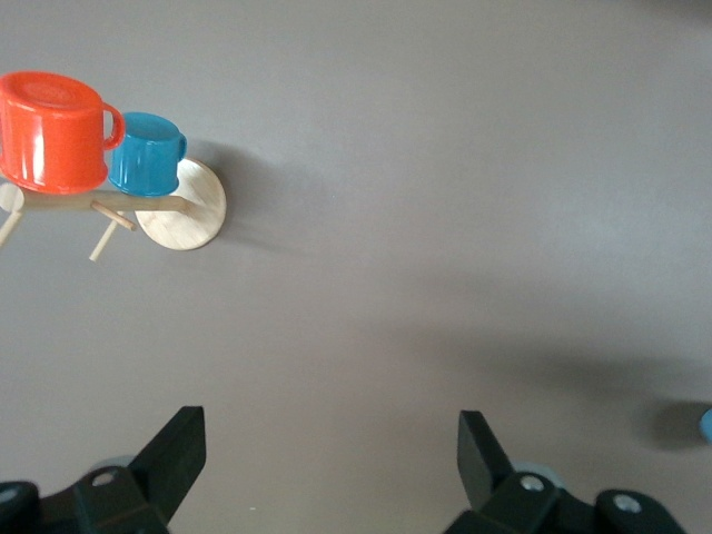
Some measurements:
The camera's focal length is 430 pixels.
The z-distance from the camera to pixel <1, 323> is 66.2 centimetres.
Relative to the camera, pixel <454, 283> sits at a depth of 61.4 centimetres.
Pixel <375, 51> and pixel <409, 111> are 9.1 centimetres apart.
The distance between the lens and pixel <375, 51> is 57.5 centimetres.
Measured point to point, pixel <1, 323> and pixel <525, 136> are 82.6 centimetres apart.
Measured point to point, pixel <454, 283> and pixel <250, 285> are 29.4 centimetres apart.
